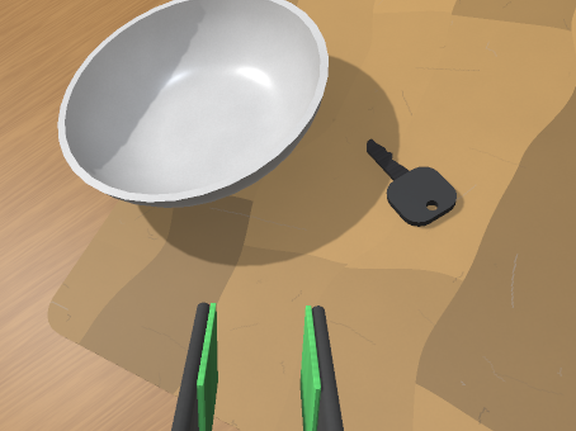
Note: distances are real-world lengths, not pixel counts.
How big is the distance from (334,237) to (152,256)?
69mm

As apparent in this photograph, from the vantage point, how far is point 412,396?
155 millimetres

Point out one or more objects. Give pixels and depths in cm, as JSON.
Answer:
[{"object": "key", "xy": [414, 189], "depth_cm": 18.9}, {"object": "bowl", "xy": [194, 99], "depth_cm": 23.2}]

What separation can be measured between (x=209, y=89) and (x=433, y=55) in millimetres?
96

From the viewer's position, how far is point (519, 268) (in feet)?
0.559

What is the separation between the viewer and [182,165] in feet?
0.700

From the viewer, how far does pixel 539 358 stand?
15.5cm

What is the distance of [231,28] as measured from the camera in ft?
0.763

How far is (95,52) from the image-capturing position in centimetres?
22.2

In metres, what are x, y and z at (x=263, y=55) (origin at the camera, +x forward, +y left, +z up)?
(0.229, 0.011, 0.069)

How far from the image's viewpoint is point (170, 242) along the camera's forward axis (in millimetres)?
199

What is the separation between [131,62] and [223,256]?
0.104 meters

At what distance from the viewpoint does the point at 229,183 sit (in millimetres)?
172

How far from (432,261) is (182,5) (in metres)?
0.152

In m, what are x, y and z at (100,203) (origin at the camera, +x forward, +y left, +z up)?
(0.218, 0.079, 0.005)
